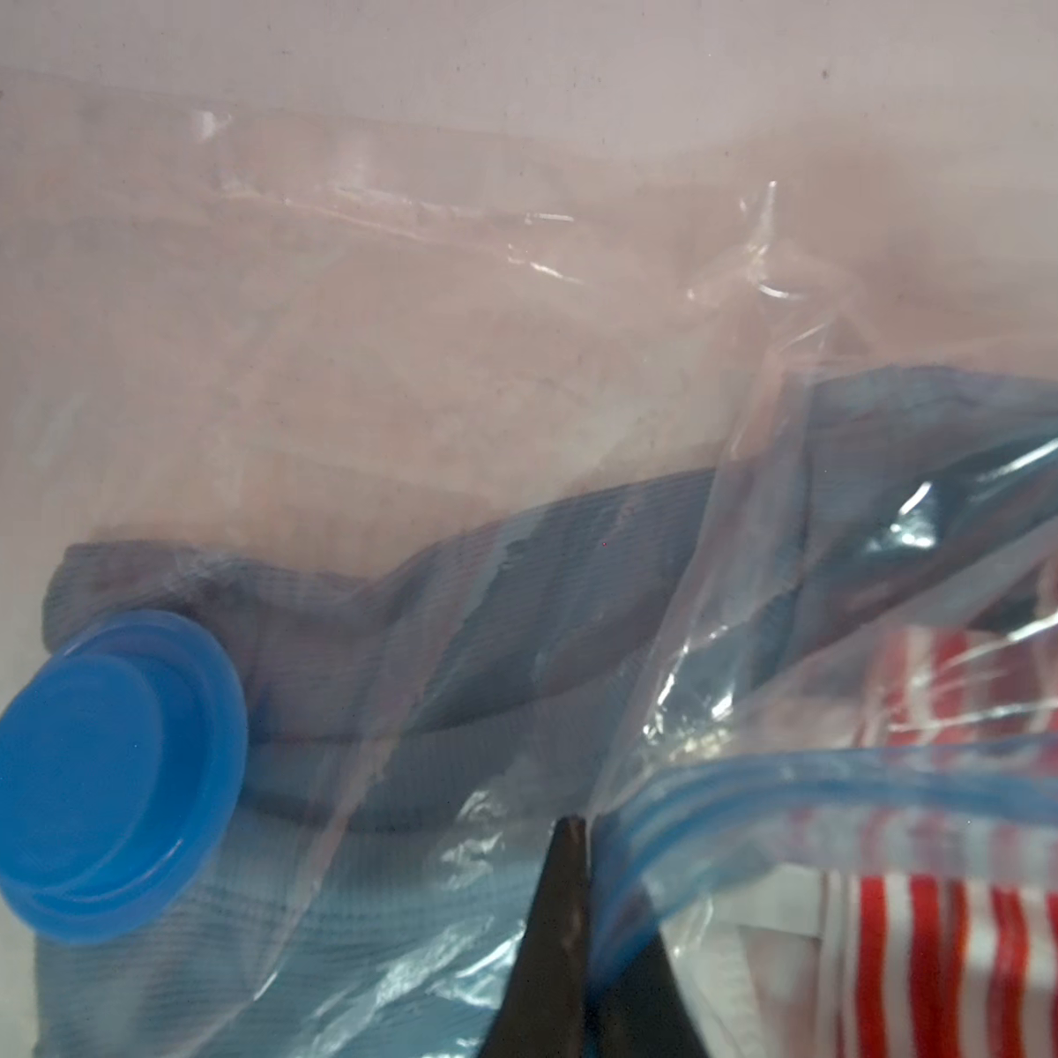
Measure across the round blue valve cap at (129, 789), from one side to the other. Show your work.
Real span: about 4.3 cm
Edge pixels: (21, 691), (207, 859)
Span in the image = sqrt((207 - 21)^2 + (859 - 691)^2) = 251 px
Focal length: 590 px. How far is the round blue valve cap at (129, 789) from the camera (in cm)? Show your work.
Distance from the camera = focal length * real span / span in the image = 590 * 4.3 / 251 = 10.1 cm
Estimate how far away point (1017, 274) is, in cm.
14.2
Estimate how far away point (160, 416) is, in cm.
13.6
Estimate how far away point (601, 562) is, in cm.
13.4
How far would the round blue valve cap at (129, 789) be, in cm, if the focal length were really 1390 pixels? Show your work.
Distance from the camera = focal length * real span / span in the image = 1390 * 4.3 / 251 = 23.8 cm
